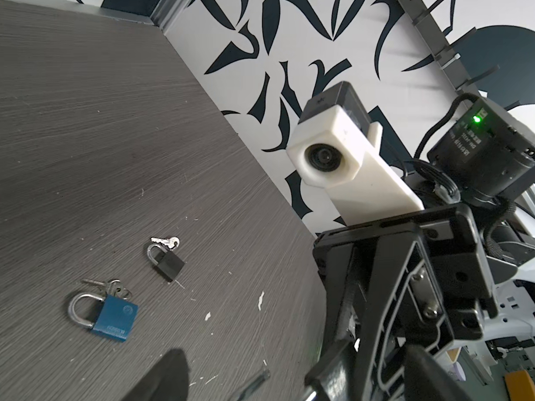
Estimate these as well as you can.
<question>right of the claw: the small black padlock seen at column 167, row 262? Yes or no?</question>
<answer>no</answer>
<question>In image terms, is the blue padlock seen at column 115, row 319 left of the end effector? Yes or no?</question>
<answer>yes</answer>
<question>Moving forward 10 centimetres along where it's aimed, does the hand stay short of the blue padlock seen at column 115, row 319? Yes or no?</question>
<answer>yes</answer>
